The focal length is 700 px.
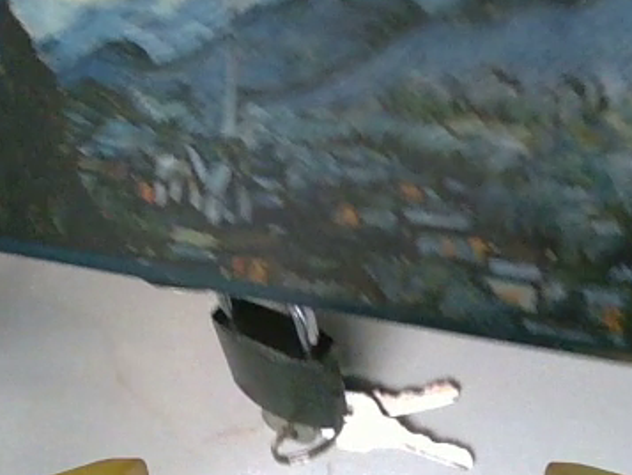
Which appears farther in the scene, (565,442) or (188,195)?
(565,442)

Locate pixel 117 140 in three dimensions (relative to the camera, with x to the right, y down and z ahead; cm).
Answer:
(-3.3, -1.6, 11.7)

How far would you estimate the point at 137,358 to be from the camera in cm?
21.6

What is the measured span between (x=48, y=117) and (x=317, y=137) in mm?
53

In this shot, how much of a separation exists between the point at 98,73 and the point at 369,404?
109 millimetres

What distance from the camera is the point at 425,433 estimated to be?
176 millimetres

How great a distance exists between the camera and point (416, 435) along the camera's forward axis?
6.97 inches

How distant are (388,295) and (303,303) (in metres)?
0.013

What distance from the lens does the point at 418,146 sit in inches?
3.73

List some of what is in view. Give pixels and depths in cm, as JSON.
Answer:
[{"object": "padlock", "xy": [289, 369], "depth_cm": 15.8}, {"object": "key", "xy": [372, 426], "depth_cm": 18.2}]

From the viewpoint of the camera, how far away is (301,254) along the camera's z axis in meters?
0.103

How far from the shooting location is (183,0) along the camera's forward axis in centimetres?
11.0

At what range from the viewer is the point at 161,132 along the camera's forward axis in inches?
4.46

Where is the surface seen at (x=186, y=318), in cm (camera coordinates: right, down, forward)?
(-3.8, 2.4, 20.6)

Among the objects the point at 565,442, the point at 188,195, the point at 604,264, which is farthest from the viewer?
the point at 565,442

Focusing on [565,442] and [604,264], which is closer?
[604,264]

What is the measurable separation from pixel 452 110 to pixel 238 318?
8.6 cm

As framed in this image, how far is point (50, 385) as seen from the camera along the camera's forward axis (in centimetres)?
23.3
